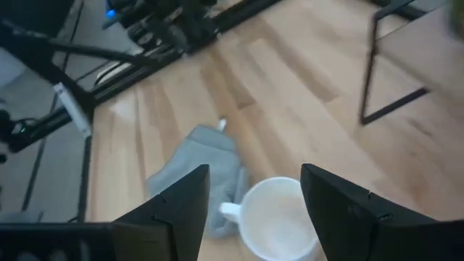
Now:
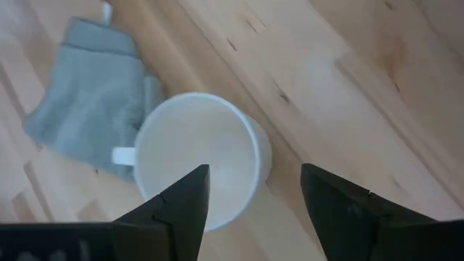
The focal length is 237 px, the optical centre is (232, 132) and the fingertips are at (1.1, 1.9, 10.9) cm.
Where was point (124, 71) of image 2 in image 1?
[226, 160]
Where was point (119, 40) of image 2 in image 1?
[226, 142]
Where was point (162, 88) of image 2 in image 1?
[249, 177]
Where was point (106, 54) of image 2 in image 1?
[215, 148]
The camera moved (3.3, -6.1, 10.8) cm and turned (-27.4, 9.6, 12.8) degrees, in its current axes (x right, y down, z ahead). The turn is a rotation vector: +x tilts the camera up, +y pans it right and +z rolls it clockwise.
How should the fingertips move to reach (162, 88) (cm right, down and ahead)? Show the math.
Same point in image 1: (249, 177)
Lens distortion: small
Corrected for the turn = (249, 177) rotated by (27.4, -9.6, -12.8) degrees = (205, 61)
Disparity in x = 205 - 162 = 43 px
Pixels from centre = 205 - 232 = -27 px
Depth = (focal length * move right - pixels from centre * move ahead) / disparity = (237 * 3.3 - (-27) * 10.8) / 43 = (782.1 - (-291.6)) / 43 = 1073.7 / 43 = 25.0 cm
Right of the camera = (x - centre x) * depth / focal length = (162 - 232) * 25.0 / 237 = -7.4 cm
Down from the camera = (y - centre y) * depth / focal length = (88 - 132) * 25.0 / 237 = -4.6 cm
From the fingertips = (right, down, depth) - fingertips = (-7.4, -4.6, 25.0) - (1.1, 1.9, 10.9) = (-8.5, -6.5, 14.1) cm
Would the fingertips close on that exact spot? no
